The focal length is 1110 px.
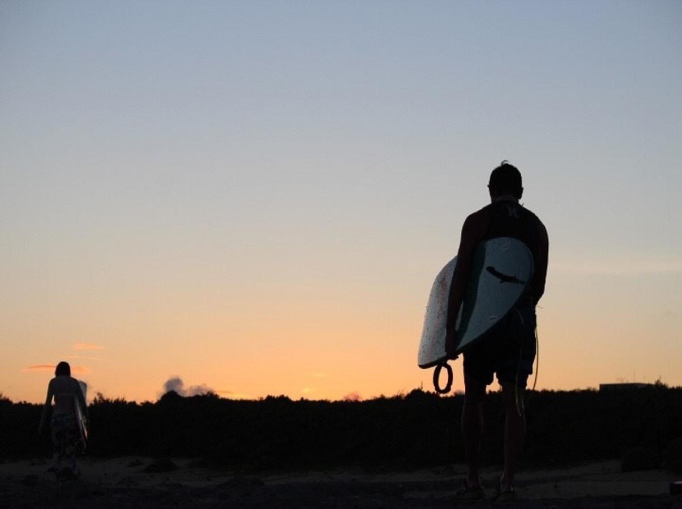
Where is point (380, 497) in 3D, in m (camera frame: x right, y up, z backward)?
(0.28, -1.71, -7.81)

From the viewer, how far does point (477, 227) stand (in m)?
7.18

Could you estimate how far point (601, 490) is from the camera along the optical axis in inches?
354

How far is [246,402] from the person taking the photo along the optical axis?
19.4 metres

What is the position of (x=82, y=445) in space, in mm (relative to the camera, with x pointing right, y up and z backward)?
(-3284, -2431, -14180)

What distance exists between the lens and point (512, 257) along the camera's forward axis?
705cm

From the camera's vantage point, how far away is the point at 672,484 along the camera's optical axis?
7.72 metres

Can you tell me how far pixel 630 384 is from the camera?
52.5 feet

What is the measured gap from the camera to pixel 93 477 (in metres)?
16.3

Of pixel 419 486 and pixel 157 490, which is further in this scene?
pixel 419 486

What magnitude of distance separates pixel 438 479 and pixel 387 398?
555 cm

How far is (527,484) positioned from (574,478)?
1.07m

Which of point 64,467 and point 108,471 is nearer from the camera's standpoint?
point 64,467

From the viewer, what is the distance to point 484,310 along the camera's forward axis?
22.8 ft

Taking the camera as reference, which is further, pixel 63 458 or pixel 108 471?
pixel 108 471

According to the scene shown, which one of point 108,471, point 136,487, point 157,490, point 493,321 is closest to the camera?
point 493,321

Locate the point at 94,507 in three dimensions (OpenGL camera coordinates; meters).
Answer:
(-1.53, -1.57, -6.91)

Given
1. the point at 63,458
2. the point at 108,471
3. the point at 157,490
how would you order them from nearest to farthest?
the point at 157,490
the point at 63,458
the point at 108,471

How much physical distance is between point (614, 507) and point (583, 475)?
5.05 m

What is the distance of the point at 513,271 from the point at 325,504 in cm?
186

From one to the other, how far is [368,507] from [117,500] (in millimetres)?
1896

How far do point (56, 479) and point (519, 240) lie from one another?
28.8 ft

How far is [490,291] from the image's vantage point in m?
7.06
